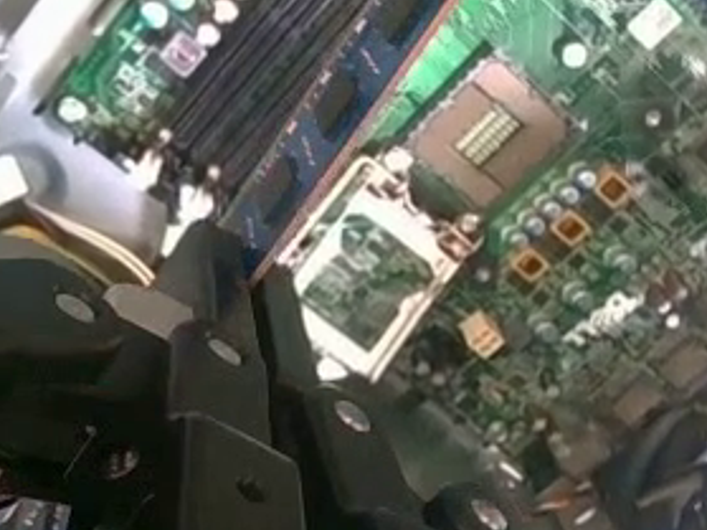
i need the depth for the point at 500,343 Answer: Approx. 37.5 cm.
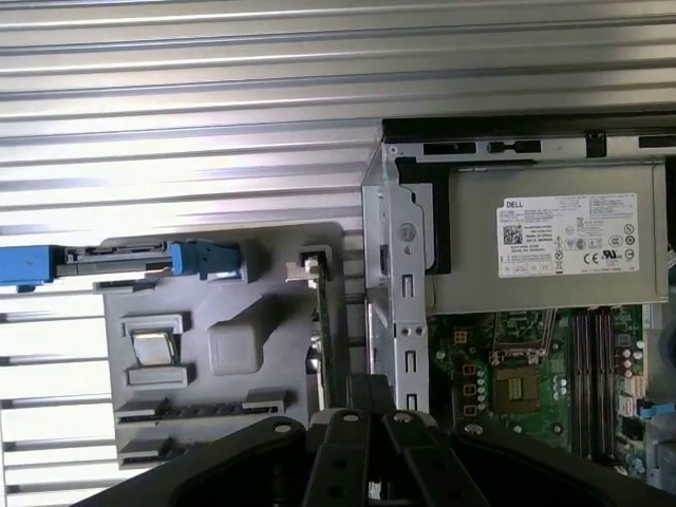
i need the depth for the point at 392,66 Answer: Approx. 37.3 cm.
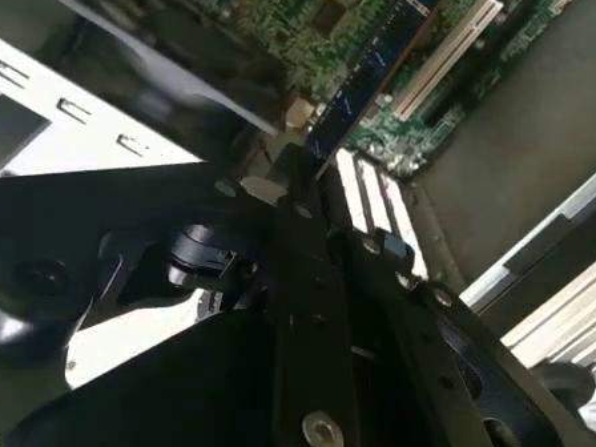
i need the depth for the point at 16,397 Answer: Approx. 6.5 cm.
